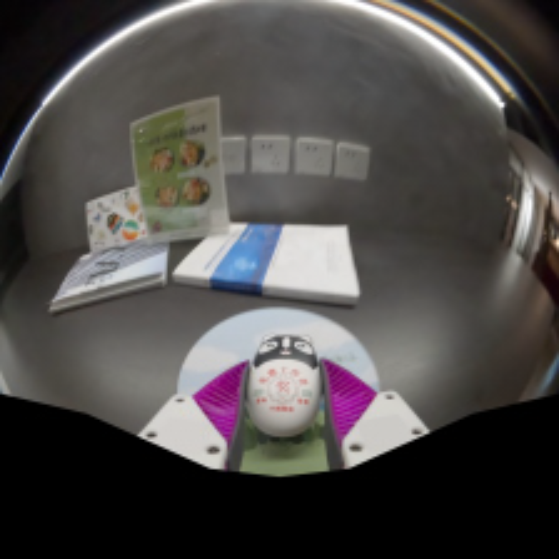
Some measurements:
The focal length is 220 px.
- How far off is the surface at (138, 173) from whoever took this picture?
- 36.8 cm.
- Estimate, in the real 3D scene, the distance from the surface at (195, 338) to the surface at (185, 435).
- 20.4 cm.
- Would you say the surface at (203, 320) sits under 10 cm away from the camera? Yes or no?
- No.
